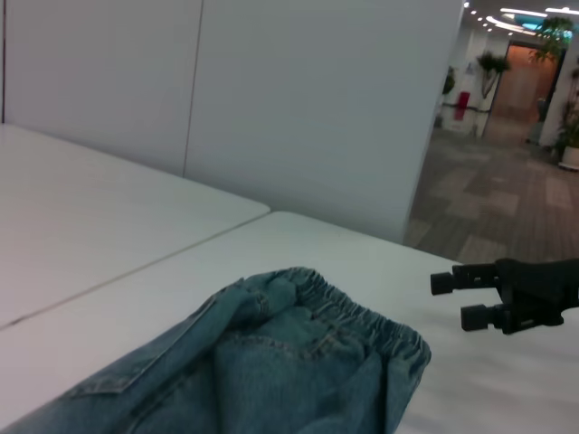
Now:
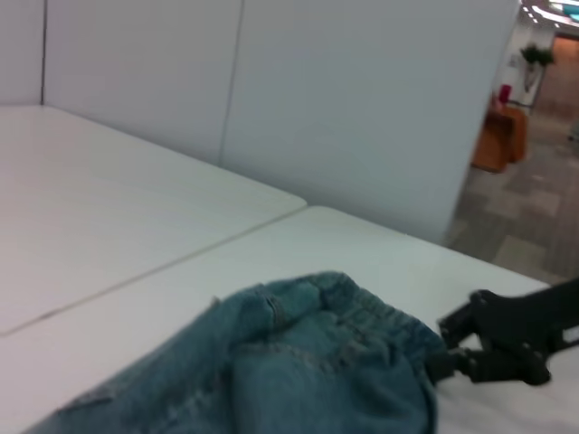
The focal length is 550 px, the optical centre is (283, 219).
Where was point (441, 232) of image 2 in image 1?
[399, 232]
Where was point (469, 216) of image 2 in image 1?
[433, 219]
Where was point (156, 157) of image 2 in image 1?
[120, 170]
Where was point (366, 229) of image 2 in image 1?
[329, 231]
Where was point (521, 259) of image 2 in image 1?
[483, 258]
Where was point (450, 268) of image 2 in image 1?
[408, 264]
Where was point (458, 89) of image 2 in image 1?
[408, 95]
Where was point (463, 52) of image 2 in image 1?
[412, 60]
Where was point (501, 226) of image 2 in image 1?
[463, 227]
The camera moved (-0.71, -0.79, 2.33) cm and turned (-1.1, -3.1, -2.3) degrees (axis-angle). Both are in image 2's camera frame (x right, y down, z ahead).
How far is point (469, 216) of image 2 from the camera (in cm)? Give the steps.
Match in image 1: (433, 219)
Lens distortion: small
With the camera's turn undone = (433, 219) rotated by (1.1, 3.1, 2.3) degrees = (466, 215)
Disparity in x = 466 - 469 = -3 px, too small to triangulate
Depth ~ 257.1 cm
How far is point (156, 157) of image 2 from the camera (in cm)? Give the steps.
Match in image 1: (120, 170)
Lens distortion: small
With the camera's turn undone = (120, 170) rotated by (1.1, 3.1, 2.3) degrees = (154, 154)
Disparity in y = 154 - 157 = -3 px, too small to triangulate
Depth ~ 85.7 cm
